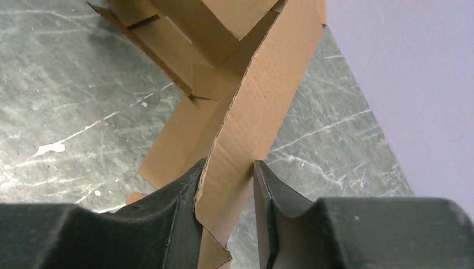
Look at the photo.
Query: What direction, left or right, puts the gripper in line with the paper box at [262, 95]?
Result: right
Query: How much further along its pointing direction must the tool tip go to reach the level of the paper box at [262, 95]?
Result: 2 centimetres
